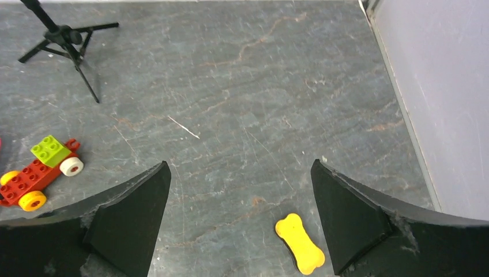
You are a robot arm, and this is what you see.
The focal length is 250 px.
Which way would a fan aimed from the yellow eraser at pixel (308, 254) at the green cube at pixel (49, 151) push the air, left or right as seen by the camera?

left

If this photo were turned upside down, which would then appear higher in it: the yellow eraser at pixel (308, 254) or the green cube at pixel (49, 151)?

the yellow eraser

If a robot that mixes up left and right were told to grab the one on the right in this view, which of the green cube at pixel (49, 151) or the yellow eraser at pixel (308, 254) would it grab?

the green cube

